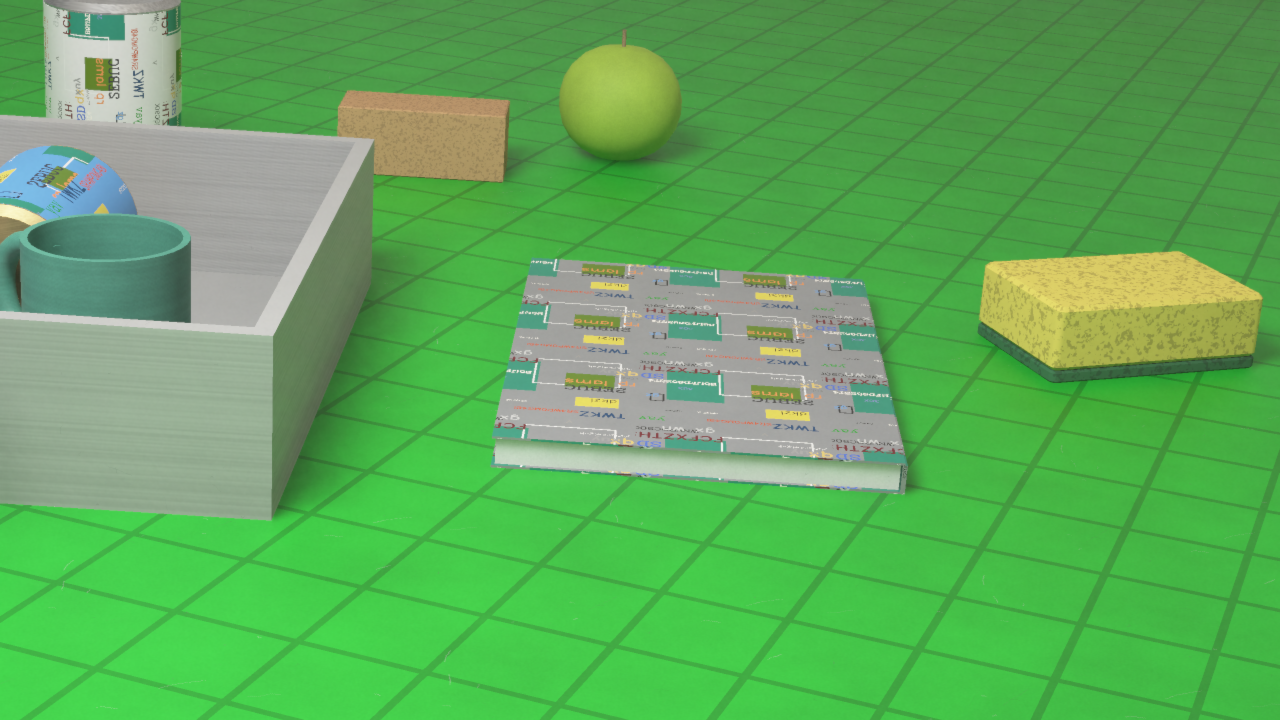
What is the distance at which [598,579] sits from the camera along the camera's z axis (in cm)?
84.3

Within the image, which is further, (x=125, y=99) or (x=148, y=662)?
(x=125, y=99)

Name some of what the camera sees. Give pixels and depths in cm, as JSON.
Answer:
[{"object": "sponge", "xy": [1118, 316], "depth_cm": 107.8}]

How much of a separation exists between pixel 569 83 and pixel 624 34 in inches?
1.80

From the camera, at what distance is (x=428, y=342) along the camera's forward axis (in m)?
1.078

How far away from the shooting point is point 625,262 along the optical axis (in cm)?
121.7

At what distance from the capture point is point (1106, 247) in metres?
1.302

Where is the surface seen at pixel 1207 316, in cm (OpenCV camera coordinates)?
(27.3, -2.1, 109.6)

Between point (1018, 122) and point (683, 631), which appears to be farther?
point (1018, 122)

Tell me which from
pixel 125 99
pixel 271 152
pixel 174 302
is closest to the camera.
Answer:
pixel 174 302

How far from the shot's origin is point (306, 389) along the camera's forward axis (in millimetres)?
948

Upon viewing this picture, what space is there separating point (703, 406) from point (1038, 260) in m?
0.241

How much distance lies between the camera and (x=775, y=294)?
113.6cm

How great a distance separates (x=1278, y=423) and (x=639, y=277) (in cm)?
31.8

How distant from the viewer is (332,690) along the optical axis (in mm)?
750

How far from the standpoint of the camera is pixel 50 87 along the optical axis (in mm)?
1254

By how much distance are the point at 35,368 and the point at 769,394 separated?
31.8 cm

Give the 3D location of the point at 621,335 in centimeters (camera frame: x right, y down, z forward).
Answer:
(-0.9, -1.1, 106.2)
